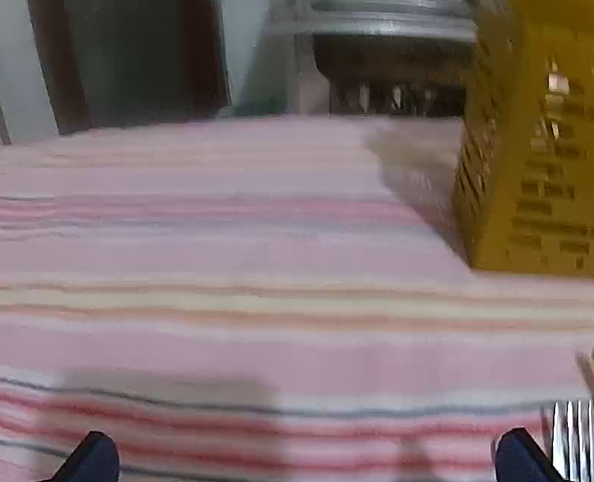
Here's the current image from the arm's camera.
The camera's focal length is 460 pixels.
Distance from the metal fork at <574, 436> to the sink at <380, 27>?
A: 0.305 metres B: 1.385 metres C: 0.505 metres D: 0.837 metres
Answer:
D
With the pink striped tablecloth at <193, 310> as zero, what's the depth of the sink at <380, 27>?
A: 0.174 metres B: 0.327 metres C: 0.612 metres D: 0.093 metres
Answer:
C
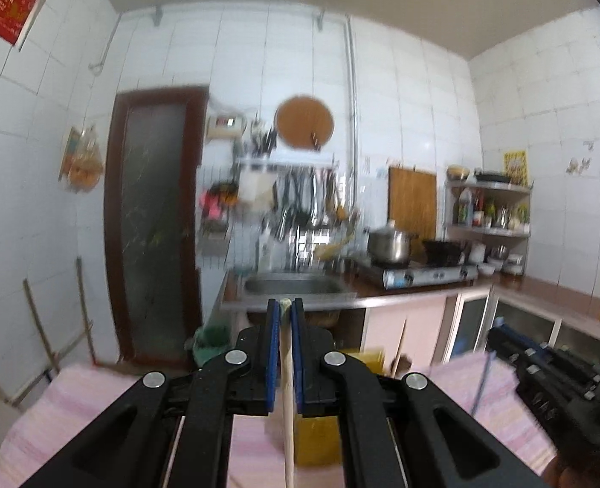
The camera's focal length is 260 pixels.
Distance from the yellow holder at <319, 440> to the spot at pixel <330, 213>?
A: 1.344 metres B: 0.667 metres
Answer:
A
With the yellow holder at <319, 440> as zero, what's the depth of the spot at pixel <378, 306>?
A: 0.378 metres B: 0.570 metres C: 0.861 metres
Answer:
C
